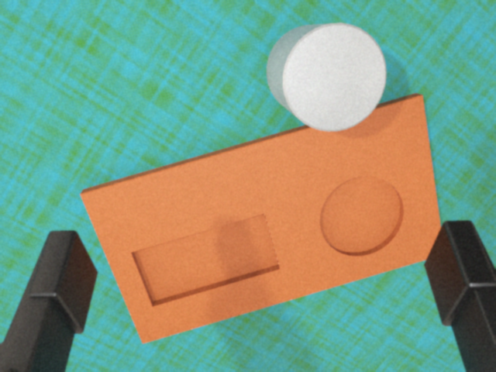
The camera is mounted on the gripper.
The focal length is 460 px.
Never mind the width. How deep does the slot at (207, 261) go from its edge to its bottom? ~0.6 cm.
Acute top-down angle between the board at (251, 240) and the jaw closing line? ~13 degrees.
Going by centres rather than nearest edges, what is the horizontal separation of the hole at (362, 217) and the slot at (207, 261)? ~9.0 cm.
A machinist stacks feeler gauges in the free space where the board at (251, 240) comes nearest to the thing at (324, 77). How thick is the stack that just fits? ~0.5 cm.
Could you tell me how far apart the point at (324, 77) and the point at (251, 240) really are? ~10.8 cm.
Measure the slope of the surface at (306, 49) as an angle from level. ~0 degrees.
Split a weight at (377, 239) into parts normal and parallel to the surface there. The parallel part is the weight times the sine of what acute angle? ~0 degrees.
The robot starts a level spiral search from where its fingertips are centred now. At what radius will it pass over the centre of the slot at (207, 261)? ~5.9 cm.
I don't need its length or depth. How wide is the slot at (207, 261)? ~3.6 cm.
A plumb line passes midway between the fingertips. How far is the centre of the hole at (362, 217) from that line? ~8.0 cm.
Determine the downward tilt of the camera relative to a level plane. ~71 degrees.
